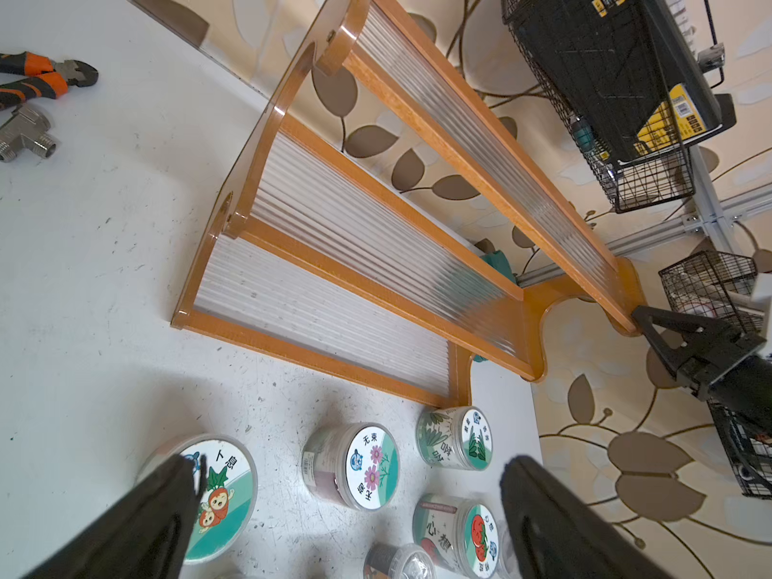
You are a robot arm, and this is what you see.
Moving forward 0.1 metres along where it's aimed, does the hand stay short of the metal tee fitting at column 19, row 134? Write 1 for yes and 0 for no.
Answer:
1
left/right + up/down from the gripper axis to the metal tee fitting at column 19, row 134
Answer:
left 310 millimetres and up 72 millimetres
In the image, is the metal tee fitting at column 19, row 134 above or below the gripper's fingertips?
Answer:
above
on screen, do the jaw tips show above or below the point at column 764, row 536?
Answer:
above
